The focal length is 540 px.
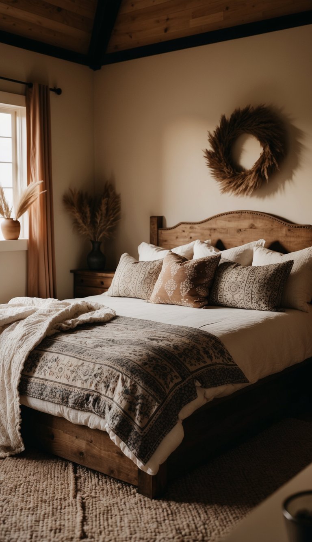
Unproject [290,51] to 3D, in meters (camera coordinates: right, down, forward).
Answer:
(1.00, -1.63, 3.98)

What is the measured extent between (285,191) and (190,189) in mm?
897

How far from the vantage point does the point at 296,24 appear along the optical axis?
3.91 metres

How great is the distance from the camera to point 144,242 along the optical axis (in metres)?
4.99

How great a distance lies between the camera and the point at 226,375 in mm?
2670

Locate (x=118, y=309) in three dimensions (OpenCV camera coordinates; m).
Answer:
(-0.26, 0.26, 3.64)

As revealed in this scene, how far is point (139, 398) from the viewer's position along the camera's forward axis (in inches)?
91.6

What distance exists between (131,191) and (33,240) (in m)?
1.07

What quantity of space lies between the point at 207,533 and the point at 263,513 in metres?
1.37

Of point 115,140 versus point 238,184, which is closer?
point 238,184

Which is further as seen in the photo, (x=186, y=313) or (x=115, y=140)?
(x=115, y=140)

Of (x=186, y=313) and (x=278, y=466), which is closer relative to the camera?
(x=278, y=466)

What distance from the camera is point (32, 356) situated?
2.75m

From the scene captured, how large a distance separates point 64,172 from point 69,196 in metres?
0.23

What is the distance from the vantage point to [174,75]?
4.67 m

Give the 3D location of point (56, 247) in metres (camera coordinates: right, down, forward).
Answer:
(-0.92, -0.22, 4.94)

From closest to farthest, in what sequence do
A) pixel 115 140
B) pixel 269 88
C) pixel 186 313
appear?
pixel 186 313
pixel 269 88
pixel 115 140

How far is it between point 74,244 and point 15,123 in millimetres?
1218

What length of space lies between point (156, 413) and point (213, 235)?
238 cm

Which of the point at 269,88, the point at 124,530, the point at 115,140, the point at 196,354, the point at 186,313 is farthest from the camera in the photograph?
the point at 115,140

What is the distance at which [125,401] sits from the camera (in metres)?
2.32

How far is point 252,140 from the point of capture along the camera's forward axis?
4207 mm

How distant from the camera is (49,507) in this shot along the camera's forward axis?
228 centimetres
